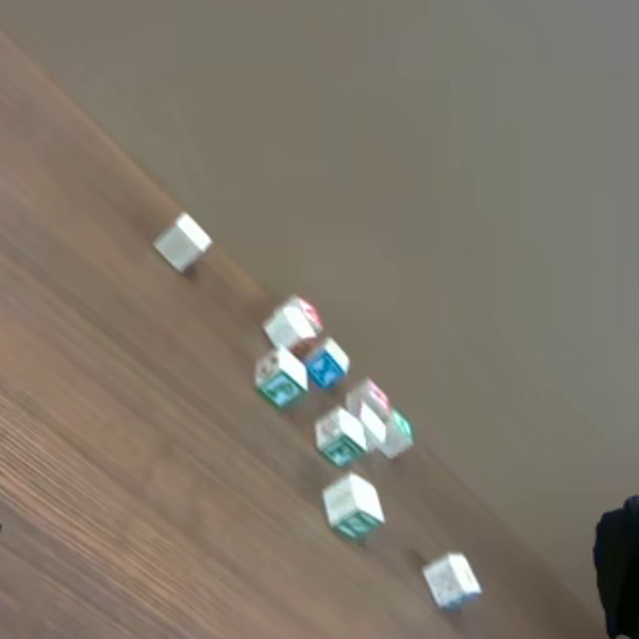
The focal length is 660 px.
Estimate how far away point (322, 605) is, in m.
0.406
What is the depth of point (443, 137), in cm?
58.7
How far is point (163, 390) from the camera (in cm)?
41.8
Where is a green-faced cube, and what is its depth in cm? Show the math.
Position in the image: (352, 507)
Edge pixels: (335, 482), (369, 532)
Apparent span = √((369 - 335)² + (532 - 482)²) = 60 px
Actual span ≈ 4.3 cm
Depth = focal length · actual span / apparent span = 660 · 4.3 / 60 = 47.3 cm
